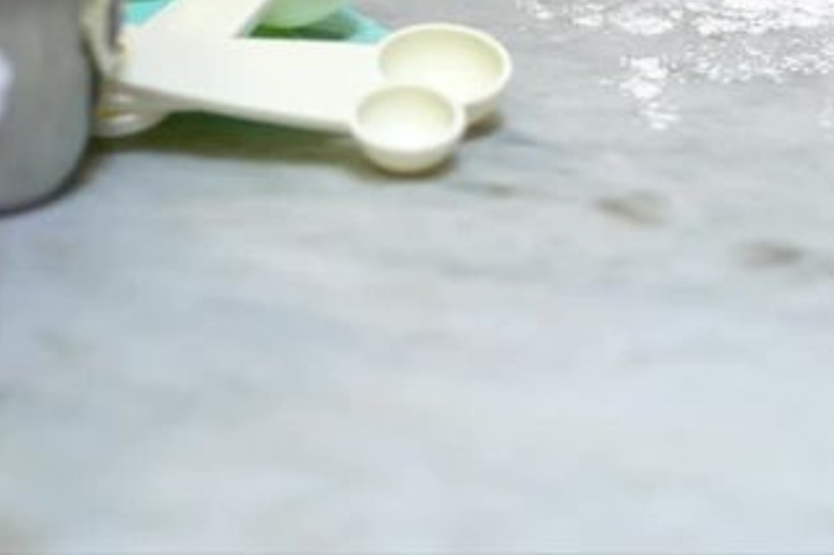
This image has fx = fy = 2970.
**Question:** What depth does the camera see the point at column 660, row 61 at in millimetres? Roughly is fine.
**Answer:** 938

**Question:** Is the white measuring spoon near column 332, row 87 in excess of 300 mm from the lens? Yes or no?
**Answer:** yes

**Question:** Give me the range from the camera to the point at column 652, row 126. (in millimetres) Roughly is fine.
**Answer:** 891

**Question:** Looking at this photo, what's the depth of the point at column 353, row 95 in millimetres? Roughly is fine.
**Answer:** 853

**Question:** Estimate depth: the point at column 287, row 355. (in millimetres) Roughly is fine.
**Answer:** 766

